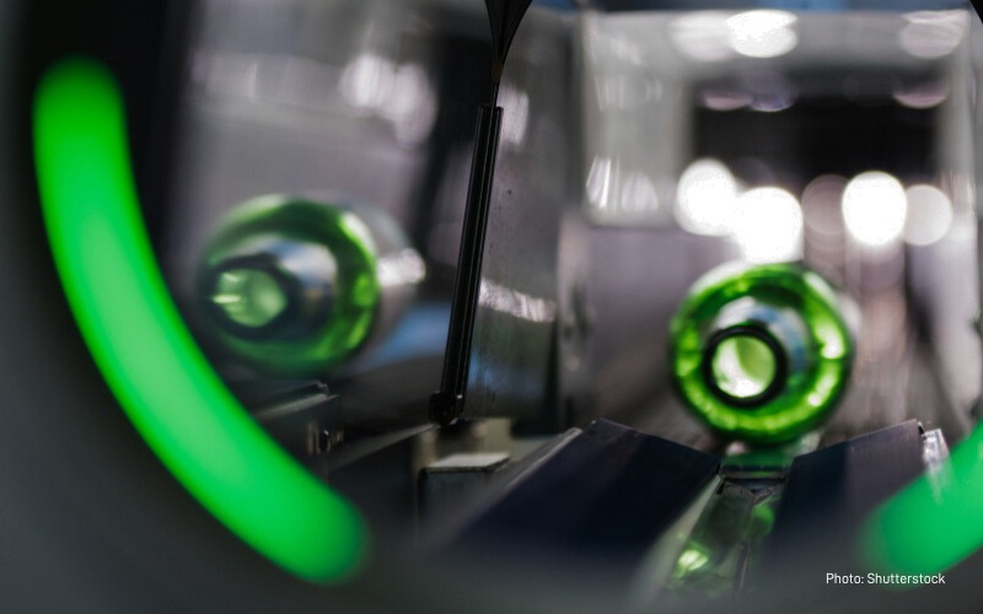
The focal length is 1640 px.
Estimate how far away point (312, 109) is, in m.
0.428
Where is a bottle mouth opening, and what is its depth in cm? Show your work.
Pixel: (745, 366)
Edge pixels: (707, 343), (782, 388)
Span in the image = sqrt((782 - 707)^2 + (388 - 343)^2) = 87 px
Actual span ≈ 2.6 cm
Distance = focal length * actual span / span in the image = 1640 * 2.6 / 87 = 49.0 cm
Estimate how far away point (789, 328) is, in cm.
48.2
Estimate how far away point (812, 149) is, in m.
0.620
